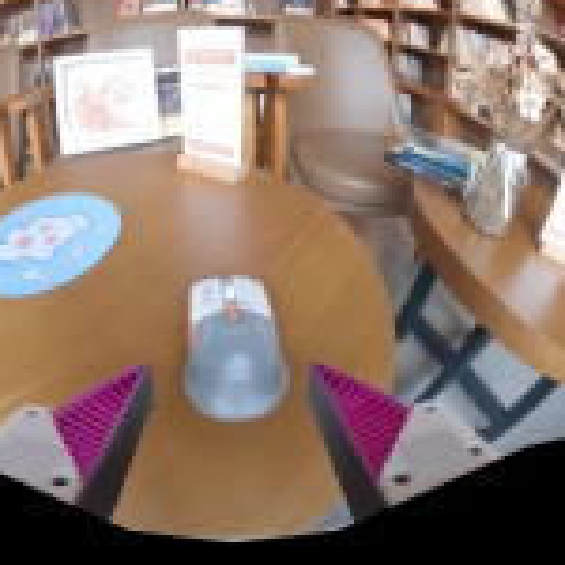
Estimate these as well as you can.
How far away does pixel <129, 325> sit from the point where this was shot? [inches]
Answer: 9.9
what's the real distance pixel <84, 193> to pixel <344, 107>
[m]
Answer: 0.909
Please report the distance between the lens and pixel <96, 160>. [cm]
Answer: 47.2
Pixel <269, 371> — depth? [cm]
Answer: 20.9
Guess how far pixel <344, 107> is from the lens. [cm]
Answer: 99.1
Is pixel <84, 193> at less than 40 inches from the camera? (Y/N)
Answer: Y
